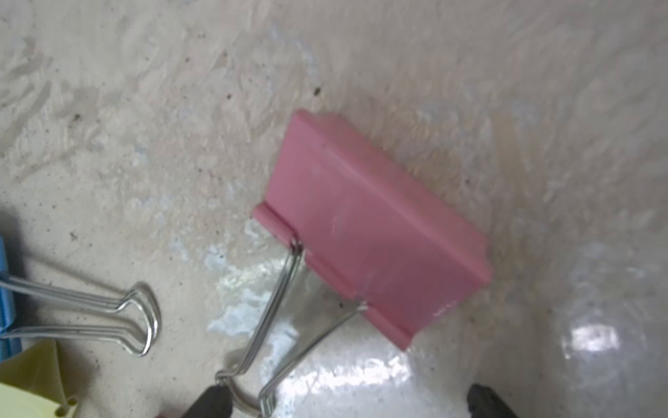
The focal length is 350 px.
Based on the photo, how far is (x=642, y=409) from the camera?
0.280 ft

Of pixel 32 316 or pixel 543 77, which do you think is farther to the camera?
pixel 32 316

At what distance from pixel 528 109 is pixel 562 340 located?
0.055 metres

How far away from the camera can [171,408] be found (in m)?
0.140

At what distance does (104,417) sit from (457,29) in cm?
19.0

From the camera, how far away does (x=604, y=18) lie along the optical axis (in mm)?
75

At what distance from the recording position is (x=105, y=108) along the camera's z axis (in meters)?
0.124

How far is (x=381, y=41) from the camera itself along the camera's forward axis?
91 mm

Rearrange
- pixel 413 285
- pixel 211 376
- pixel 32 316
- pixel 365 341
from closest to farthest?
pixel 413 285
pixel 365 341
pixel 211 376
pixel 32 316

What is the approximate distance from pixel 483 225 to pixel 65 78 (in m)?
0.145

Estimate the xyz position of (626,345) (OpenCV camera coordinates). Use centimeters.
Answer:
(7.2, 3.1, 8.4)

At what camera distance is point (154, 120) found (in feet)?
0.387

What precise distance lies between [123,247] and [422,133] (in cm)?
11.2

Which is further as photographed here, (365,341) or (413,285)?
(365,341)

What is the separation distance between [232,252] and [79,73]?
78 mm

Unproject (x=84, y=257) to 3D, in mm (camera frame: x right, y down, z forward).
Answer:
(-96, 17, 140)

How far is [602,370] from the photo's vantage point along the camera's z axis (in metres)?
0.087

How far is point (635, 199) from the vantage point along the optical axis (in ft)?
0.258

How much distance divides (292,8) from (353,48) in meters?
0.020

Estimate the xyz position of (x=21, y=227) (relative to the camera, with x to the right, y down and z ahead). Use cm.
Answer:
(-12.7, 0.7, 15.0)

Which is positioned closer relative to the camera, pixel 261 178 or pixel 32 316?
pixel 261 178

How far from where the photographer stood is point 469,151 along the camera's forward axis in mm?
88

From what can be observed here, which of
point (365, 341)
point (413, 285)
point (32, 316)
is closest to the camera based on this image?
point (413, 285)
